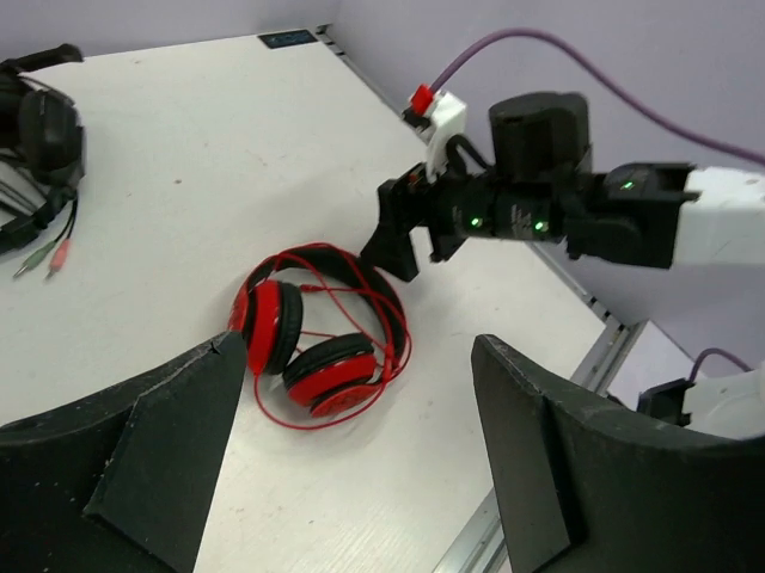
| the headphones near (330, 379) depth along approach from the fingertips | 11.2 cm |
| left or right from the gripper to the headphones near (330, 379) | Left |
